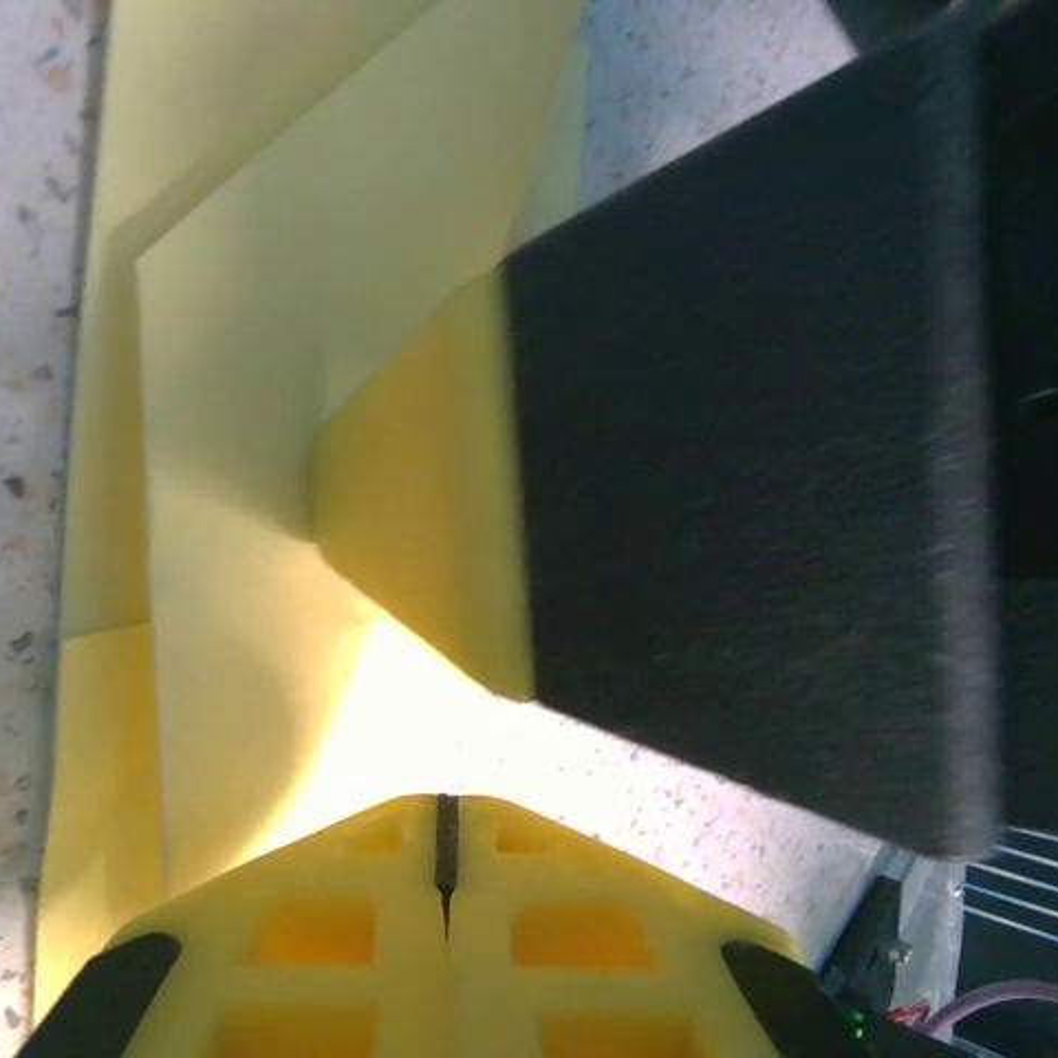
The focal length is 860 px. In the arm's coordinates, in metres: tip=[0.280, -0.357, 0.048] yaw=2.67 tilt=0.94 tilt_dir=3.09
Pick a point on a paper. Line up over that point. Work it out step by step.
Paper: pixel (263, 331)
Going straight down, the gripper lands at: (254, 763)
Error right in the image ≈ 0.003 m
Error up in the image ≈ 0.056 m
Image right, in the arm's axes = (cos(yaw), sin(yaw)) = (cos(2.67), sin(2.67)) = (-0.891, 0.454)
Image up, in the arm's axes = (-sin(yaw), cos(yaw)) = (-0.454, -0.891)
Move = error right × image right + error up × image up = 0.003 × (-0.891, 0.454) + 0.056 × (-0.454, -0.891) = (-0.028, -0.049) m
Target = tip + move = (0.280, -0.357) + (-0.028, -0.049) = (0.252, -0.406) m
Length of the move = √((-0.028)² + (-0.049)²) = 0.056 m
Already lined up (within 0.02 m)? 0.056 ≥ 0.02, so no
